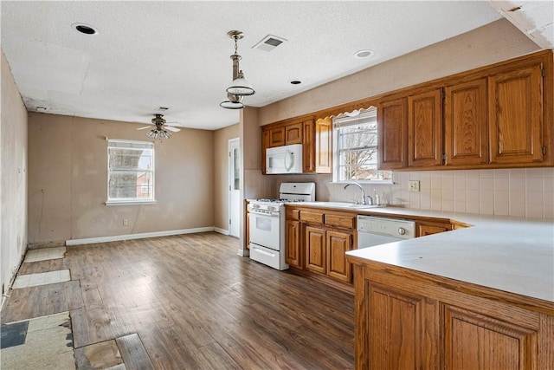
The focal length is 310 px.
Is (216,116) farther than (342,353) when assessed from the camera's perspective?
Yes

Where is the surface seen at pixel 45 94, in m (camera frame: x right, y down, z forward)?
(-3.36, -1.31, 4.46)

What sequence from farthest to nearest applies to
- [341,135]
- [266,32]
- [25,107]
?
1. [25,107]
2. [341,135]
3. [266,32]

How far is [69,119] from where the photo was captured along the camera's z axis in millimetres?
5910

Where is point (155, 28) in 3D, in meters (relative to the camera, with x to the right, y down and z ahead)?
(-1.01, -1.30, 2.55)

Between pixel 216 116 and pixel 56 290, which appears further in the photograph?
pixel 216 116

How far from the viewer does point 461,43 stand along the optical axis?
2688 millimetres

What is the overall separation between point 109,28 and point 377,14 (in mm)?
2169

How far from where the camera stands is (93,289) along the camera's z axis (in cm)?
352

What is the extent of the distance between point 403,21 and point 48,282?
475 cm

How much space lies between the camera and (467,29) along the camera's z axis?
8.48ft

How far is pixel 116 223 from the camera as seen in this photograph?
6379 mm

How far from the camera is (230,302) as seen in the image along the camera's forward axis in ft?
10.3

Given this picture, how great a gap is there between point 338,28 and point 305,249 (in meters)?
2.61

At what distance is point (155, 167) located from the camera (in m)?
6.84

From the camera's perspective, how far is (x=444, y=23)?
8.20 ft

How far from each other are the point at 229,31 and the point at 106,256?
4.24 meters

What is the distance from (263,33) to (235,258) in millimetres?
3408

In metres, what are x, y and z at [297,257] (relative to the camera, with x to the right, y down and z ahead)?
(0.27, 0.97, 4.11)

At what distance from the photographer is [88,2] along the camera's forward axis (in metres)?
2.18

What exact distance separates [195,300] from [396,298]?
2517mm

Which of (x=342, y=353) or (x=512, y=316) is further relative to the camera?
(x=342, y=353)

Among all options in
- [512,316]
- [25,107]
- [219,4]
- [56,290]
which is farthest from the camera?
[25,107]
